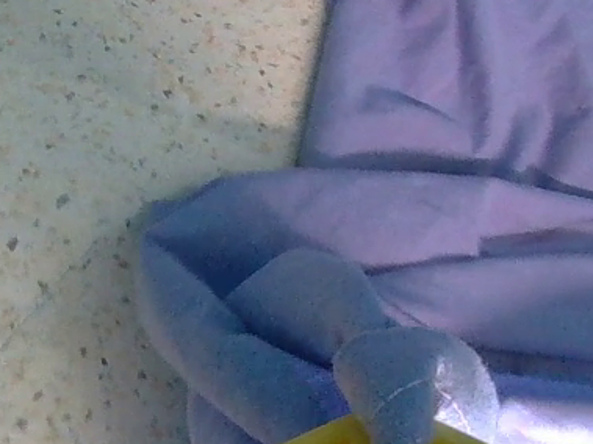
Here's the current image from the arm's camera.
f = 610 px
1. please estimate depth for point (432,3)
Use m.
Around 0.268 m.
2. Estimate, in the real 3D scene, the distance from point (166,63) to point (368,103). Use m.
Around 0.081 m.
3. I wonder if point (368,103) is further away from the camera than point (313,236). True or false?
True.
